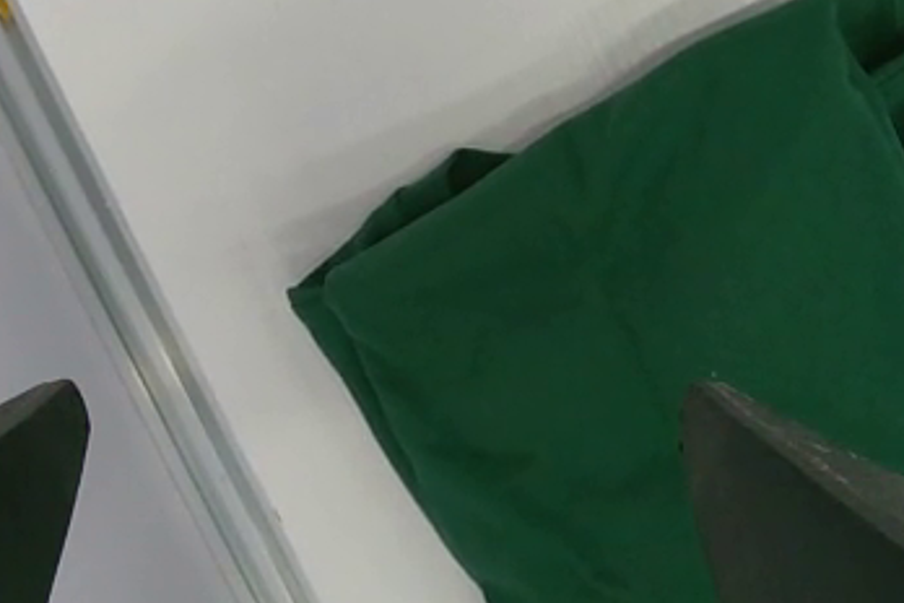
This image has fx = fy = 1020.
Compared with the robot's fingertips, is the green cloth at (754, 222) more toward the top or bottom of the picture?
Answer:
The green cloth at (754, 222) is closer to the top edge than the robot's fingertips.
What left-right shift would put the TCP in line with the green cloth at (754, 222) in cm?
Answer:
12.8 centimeters to the right.
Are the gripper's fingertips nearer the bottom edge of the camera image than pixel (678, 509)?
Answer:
No.
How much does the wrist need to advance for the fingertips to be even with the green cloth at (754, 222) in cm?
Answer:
The green cloth at (754, 222) is 15.8 centimeters ahead.
